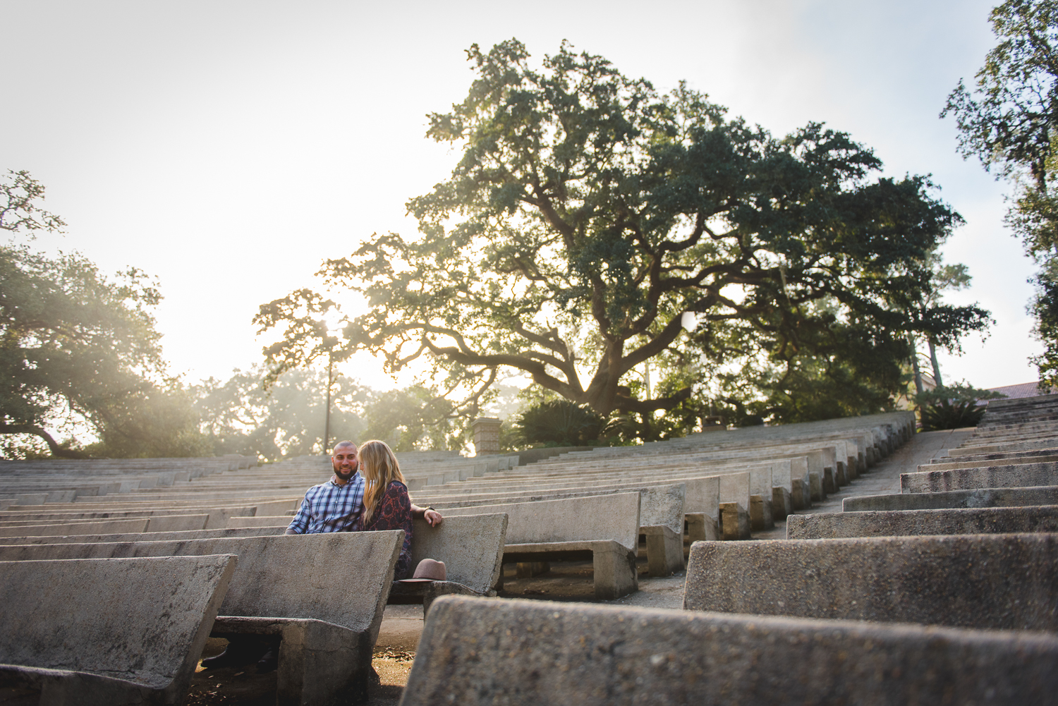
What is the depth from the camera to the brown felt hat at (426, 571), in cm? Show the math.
Edges: (400, 580), (445, 579)
Physical span across the view ≈ 23.6 cm
Apparent span = √((445 − 400)² + (580 − 579)²) = 45 px
Focal length ≈ 600 px
Depth = focal length × physical span / apparent span = 600 × 23.6 / 45 = 314.7 cm
